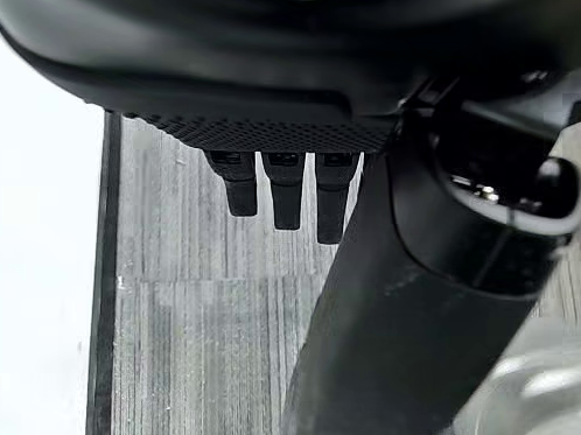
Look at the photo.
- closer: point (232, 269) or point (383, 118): point (383, 118)
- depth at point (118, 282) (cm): 58.9
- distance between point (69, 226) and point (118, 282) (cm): 13.2
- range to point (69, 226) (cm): 49.6
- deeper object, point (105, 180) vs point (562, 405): point (105, 180)
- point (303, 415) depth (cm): 9.3
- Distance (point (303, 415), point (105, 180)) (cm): 60.1
